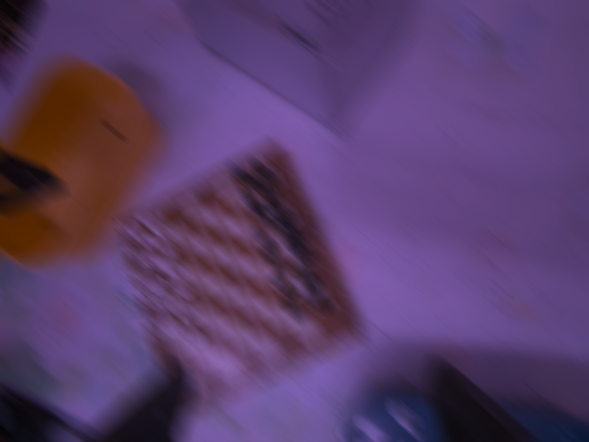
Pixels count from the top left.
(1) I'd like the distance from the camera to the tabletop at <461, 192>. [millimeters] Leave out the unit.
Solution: 283
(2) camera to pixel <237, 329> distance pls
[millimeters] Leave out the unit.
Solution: 291
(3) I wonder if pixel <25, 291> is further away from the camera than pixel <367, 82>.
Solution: yes
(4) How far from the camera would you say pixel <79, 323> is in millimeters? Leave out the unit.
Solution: 356
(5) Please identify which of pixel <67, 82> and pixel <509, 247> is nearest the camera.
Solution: pixel <509, 247>
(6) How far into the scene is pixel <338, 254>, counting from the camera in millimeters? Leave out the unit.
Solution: 298
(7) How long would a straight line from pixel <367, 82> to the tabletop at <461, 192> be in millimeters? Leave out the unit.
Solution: 171
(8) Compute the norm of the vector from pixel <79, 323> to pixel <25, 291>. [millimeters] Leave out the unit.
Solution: 110
